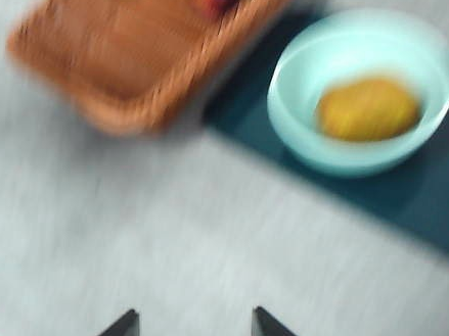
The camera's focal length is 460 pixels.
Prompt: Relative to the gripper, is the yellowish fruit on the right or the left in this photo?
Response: right

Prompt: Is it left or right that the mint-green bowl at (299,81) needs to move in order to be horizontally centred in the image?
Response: left

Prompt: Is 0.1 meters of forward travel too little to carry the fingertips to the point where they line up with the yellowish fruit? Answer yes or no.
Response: yes

